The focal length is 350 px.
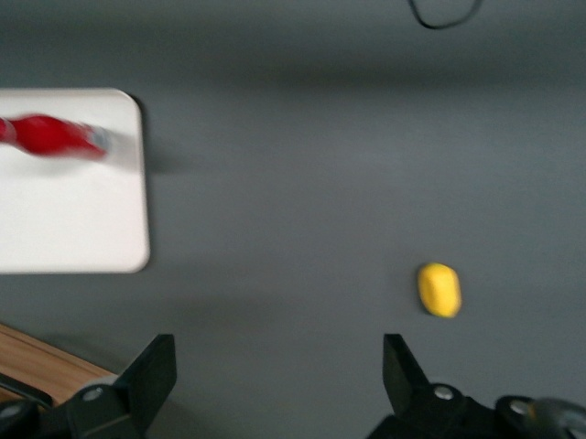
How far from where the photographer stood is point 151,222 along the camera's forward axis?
0.525 metres

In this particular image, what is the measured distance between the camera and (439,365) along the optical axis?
0.562 m

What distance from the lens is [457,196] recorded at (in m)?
0.528

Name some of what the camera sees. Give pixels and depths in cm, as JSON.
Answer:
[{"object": "bottle", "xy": [51, 136], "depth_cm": 39.6}]

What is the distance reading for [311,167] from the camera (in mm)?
519

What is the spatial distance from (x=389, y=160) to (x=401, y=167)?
2.1 cm

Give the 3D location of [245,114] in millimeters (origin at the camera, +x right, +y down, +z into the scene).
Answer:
(-74, -152, 508)

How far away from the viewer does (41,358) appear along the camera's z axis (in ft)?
1.657

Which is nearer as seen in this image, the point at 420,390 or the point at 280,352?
the point at 420,390

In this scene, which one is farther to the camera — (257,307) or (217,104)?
(257,307)

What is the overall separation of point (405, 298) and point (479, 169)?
0.737ft

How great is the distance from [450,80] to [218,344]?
529 mm

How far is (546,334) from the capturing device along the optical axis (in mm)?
559

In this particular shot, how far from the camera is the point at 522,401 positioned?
8.7 cm

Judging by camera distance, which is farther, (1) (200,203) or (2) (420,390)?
(1) (200,203)

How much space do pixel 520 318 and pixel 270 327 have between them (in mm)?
396

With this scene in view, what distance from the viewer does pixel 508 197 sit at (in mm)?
530

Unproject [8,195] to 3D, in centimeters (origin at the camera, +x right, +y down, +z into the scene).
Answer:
(-42.4, -3.7, 51.4)
